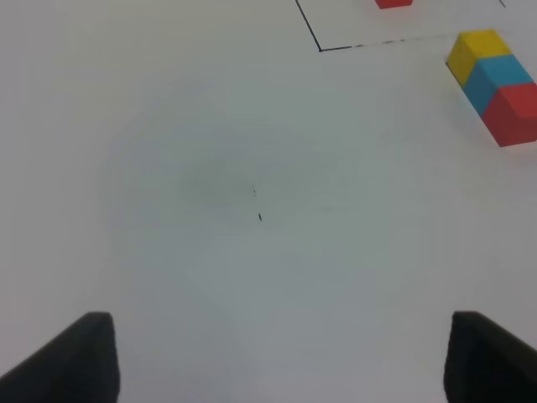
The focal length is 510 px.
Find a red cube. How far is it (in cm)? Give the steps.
Pixel: (509, 117)
Edge pixels: (509, 86), (509, 144)
Size in the image = 144 − 86 = 58 px
True size ≈ 5.2 cm
Distance from the camera = focal length × true size / size in the image = 510 × 5.2 / 58 = 45.7 cm
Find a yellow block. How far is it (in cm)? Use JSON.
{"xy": [474, 45], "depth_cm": 48.9}
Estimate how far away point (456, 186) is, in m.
0.439
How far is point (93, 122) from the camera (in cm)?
45.6
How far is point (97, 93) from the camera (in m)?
0.477
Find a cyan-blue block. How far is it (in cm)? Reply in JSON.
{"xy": [492, 73], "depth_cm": 46.7}
